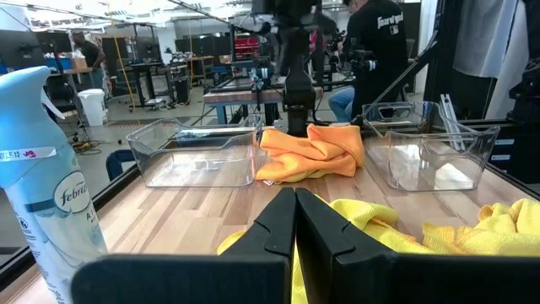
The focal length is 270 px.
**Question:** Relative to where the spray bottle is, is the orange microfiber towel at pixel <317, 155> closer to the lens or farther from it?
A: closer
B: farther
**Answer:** B

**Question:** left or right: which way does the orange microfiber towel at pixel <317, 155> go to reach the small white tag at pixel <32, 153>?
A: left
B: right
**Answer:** A

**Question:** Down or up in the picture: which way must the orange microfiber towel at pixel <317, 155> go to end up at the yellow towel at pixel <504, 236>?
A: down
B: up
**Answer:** A

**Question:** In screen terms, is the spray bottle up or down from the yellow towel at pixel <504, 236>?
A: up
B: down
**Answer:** A

